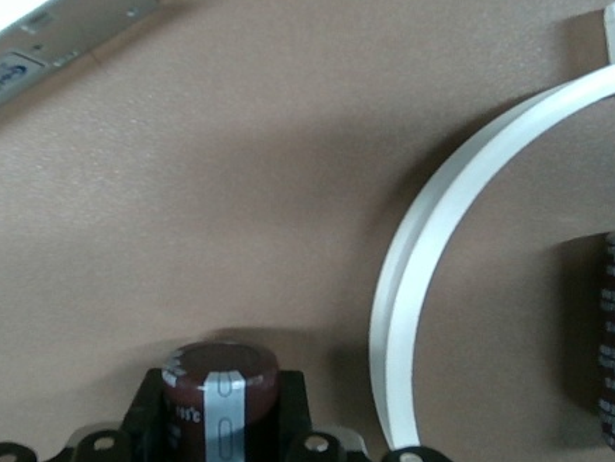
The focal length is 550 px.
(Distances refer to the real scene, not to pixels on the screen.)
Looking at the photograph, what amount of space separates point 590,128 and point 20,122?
169 mm

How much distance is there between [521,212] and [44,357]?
0.501ft

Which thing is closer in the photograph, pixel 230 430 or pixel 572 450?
pixel 230 430

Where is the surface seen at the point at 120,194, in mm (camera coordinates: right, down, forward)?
(-57, -11, 160)

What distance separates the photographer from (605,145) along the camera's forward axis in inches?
6.58

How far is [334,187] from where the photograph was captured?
164 mm

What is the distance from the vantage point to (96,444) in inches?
4.52

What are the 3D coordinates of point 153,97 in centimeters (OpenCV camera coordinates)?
(-4.6, -4.0, 15.7)

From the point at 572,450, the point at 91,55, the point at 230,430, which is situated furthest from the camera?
the point at 572,450

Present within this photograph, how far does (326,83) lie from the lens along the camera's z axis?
6.29 inches

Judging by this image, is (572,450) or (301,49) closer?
(301,49)

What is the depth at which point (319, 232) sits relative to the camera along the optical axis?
0.541 feet

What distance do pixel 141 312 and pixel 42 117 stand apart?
66 mm

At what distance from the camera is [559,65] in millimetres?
163

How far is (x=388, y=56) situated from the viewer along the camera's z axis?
0.16 m

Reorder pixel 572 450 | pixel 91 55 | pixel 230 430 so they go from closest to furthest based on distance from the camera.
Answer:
pixel 230 430
pixel 91 55
pixel 572 450

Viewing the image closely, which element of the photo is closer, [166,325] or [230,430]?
[230,430]

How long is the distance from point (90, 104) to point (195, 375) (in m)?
0.09

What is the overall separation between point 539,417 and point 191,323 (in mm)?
112

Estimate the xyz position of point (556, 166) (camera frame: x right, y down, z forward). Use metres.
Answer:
(0.073, -0.019, 0.167)

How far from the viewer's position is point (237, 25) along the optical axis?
0.16m

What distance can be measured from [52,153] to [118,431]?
3.34 inches

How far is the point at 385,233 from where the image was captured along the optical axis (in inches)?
6.55
